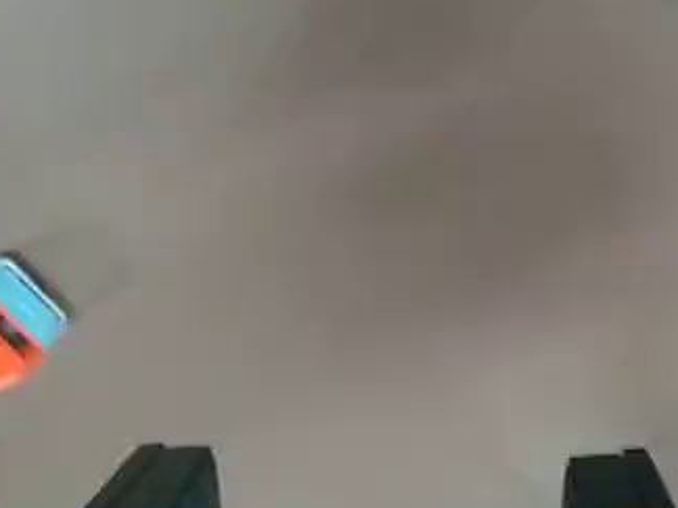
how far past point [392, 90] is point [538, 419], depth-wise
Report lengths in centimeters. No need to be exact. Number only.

12

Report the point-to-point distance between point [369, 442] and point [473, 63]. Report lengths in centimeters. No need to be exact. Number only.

26

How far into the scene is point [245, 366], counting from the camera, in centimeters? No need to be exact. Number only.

49

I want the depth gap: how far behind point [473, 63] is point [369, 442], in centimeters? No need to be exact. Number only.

13

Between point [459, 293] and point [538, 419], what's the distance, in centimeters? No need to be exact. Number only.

12

